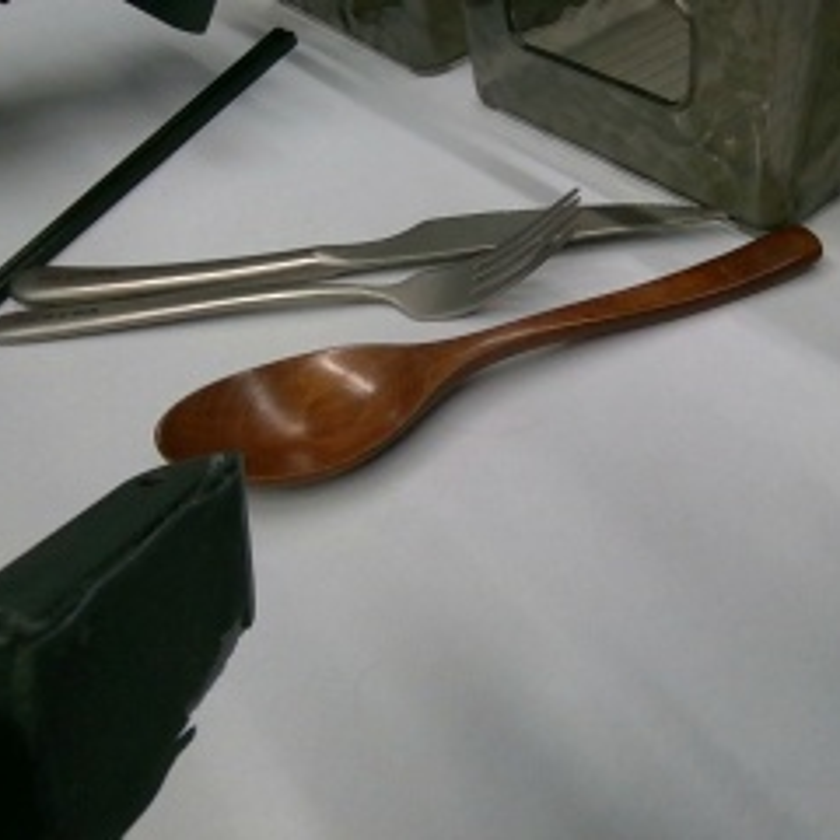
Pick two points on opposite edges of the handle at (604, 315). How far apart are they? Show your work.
Real size ≈ 10.7 cm
Opposite edges: (459, 364), (817, 244)
Apparent size = √((817 - 459)² + (364 - 244)²) = 378 px
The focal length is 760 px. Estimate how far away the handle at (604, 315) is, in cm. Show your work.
Distance = focal length × real size / apparent size = 760 × 10.7 / 378 = 21.5 cm
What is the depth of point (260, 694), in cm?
15.3
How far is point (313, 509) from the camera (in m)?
0.183
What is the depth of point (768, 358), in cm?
19.6
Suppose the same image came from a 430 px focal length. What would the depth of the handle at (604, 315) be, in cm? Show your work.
Distance = focal length × real size / apparent size = 430 × 10.7 / 378 = 12.2 cm
